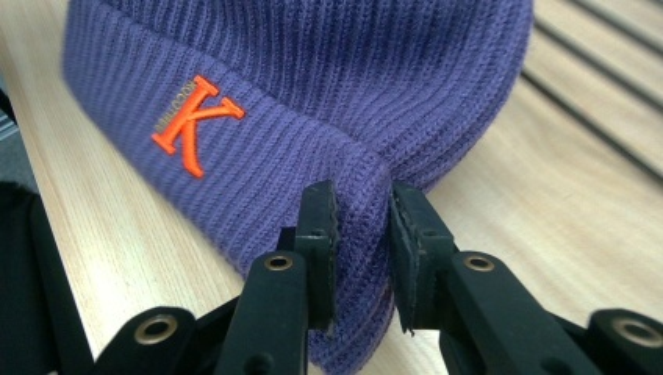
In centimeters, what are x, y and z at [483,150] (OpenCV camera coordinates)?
(7.4, -1.8, 16.5)

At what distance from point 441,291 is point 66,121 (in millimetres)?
235

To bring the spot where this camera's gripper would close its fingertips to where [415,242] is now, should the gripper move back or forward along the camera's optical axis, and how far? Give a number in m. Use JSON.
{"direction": "back", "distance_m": 0.041}

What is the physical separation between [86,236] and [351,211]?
5.91 inches

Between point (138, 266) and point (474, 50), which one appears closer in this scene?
point (474, 50)

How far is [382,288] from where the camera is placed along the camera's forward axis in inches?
3.44

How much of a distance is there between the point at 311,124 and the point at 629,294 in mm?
140

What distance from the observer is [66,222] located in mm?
173

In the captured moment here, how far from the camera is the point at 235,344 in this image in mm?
48

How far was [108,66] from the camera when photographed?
16.1 cm

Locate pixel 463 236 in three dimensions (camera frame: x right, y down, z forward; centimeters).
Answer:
(5.8, 2.2, 14.9)

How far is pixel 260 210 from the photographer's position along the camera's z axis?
0.112 meters

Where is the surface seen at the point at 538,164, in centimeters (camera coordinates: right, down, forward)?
(9.8, -1.0, 15.9)

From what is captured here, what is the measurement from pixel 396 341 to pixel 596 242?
0.094m

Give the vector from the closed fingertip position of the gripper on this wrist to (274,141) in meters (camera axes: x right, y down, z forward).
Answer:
(-0.028, -0.022, 0.006)

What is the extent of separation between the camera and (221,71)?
13.5 cm

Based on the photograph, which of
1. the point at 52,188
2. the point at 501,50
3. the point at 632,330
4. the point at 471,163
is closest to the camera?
the point at 632,330

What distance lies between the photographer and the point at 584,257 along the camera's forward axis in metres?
0.140

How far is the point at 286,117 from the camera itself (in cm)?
11.9

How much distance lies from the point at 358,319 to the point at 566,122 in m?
0.150

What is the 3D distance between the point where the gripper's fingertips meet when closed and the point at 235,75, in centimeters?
7.1

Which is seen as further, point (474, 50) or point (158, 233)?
point (158, 233)

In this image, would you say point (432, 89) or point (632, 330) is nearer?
point (632, 330)

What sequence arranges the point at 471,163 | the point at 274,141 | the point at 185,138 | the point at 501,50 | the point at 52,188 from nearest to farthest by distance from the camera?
1. the point at 501,50
2. the point at 274,141
3. the point at 185,138
4. the point at 471,163
5. the point at 52,188

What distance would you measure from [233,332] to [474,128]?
0.083 m

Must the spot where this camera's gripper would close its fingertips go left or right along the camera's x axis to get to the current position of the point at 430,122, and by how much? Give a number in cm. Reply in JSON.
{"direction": "right", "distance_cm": 1.9}

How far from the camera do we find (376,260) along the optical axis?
0.087 meters
